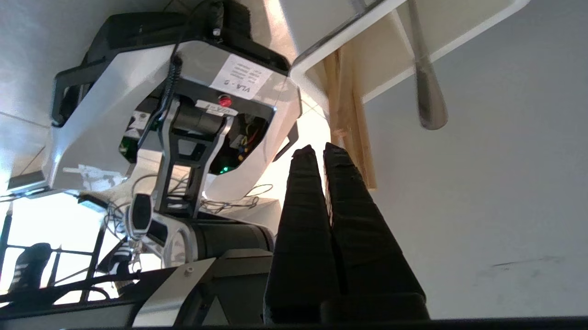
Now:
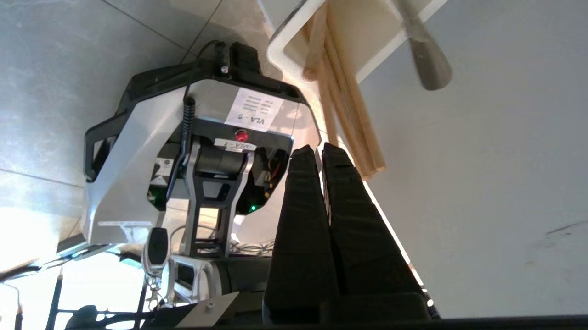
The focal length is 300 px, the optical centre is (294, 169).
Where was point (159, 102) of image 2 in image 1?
[143, 57]
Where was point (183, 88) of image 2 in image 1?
[172, 46]
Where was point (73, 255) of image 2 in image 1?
[27, 193]
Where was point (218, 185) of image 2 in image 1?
[193, 144]
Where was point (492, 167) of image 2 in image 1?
[463, 206]
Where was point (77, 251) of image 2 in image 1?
[31, 190]
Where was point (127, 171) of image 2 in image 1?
[99, 121]
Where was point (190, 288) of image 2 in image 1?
[162, 244]
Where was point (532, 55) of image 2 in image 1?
[513, 119]
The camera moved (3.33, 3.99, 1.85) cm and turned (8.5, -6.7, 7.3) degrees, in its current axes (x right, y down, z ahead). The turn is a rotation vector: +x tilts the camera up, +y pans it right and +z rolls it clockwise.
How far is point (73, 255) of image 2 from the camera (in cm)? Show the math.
In image 1: (27, 193)
Lens distortion: small
Corrected for the turn = (27, 193) rotated by (-8.5, 6.7, -7.3) degrees = (85, 264)
Disparity in x = 85 - 73 = 12 px
Pixels from centre = 85 - 294 = -209 px
Depth = (focal length * move right - pixels from centre * move ahead) / disparity = (300 * 3.33 - (-209) * 1.85) / 12 = (999 - (-386.65)) / 12 = 1385.65 / 12 = 115.5 cm
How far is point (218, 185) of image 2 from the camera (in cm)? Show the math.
In image 1: (193, 144)
Lens distortion: small
Corrected for the turn = (193, 144) rotated by (-8.5, 6.7, -7.3) degrees = (231, 199)
Disparity in y = 199 - 185 = 14 px
Pixels from centre = 199 - 169 = 30 px
Depth = (focal length * move down - pixels from centre * move ahead) / disparity = (300 * 3.99 - 30 * 1.85) / 14 = (1197 - 55.5) / 14 = 1141.5 / 14 = 81.5 cm
